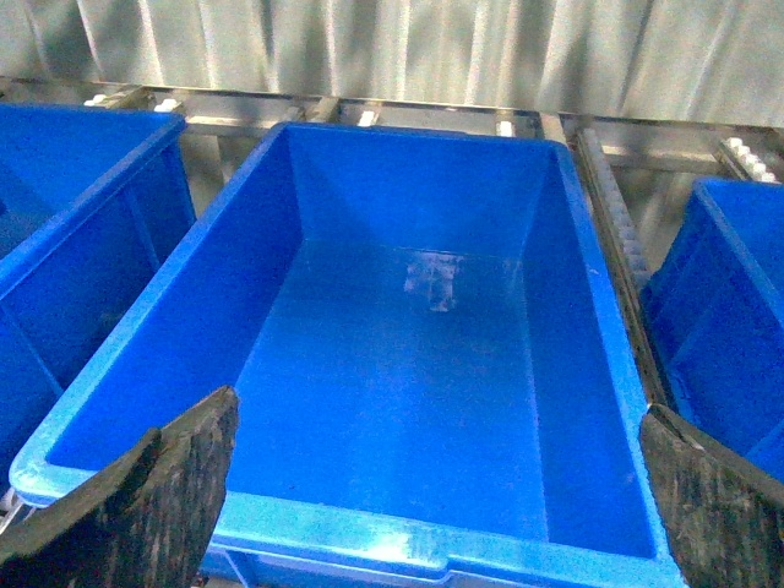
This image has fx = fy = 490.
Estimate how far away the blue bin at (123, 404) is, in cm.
32.1
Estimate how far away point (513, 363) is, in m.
0.539
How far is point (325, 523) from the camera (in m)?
0.226
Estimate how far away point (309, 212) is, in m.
0.692
